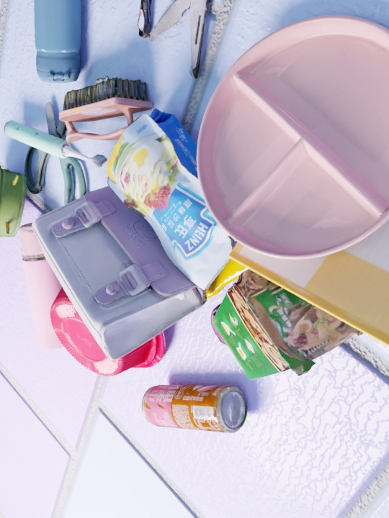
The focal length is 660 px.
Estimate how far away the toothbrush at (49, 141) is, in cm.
94.9
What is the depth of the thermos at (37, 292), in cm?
105.6
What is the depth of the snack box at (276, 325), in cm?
70.3
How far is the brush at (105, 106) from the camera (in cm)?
85.8
